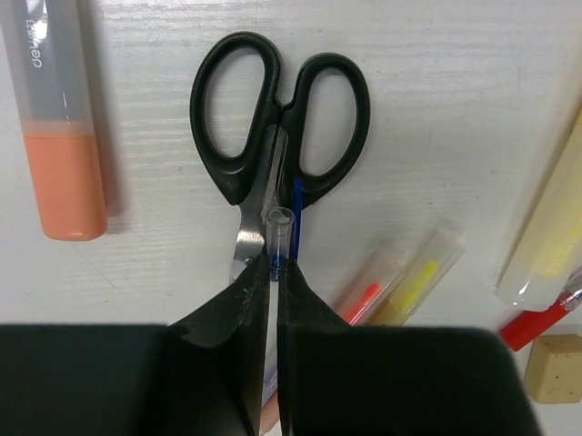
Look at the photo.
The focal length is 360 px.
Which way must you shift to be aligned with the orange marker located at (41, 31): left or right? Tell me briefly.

For the orange marker located at (41, 31), it's left.

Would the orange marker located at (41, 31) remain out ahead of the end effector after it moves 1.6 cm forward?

yes

